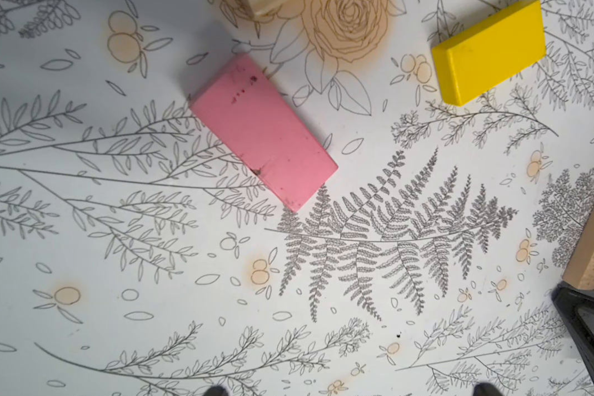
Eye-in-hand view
- Please check if the yellow block at x=501, y=46's width goes beyond 0.6 in. Write 1 for yes and 0 for no.
= 1
- Report the longest visible dimension of the yellow block at x=501, y=46. Measure in inches. Just the number.
= 2.4
- What's the length of the vector from the pink block at x=241, y=109 to the yellow block at x=501, y=46? Measure in inches. Just the number.
= 5.0
- Does the width of the pink block at x=241, y=109 exceed 1.8 in? Write 1 for yes and 0 for no.
= 0
- How long is the pink block at x=241, y=109 at its longest point? Measure in inches. Just the number.
= 2.3
- Looking at this photo, what's the depth of the yellow block at x=501, y=46? Measure in inches. Just the number.
= 7.2
